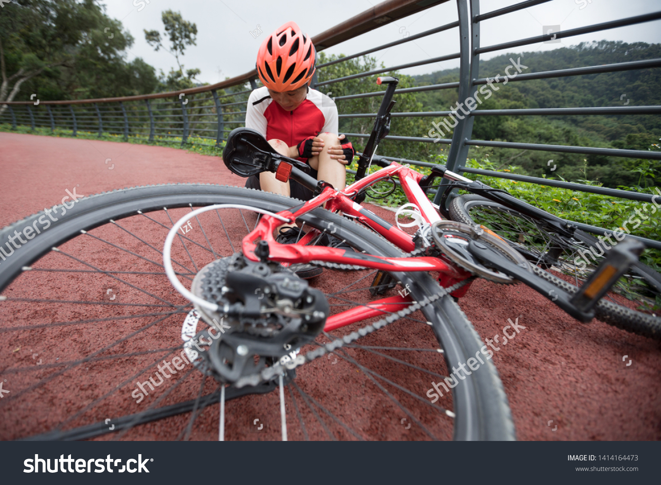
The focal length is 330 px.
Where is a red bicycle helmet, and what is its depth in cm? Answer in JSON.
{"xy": [286, 59], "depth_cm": 99.4}
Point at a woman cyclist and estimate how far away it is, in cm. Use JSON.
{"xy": [295, 121], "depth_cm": 124.6}
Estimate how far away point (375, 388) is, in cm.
69.7
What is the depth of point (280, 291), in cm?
47.0
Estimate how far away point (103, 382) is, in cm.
65.9
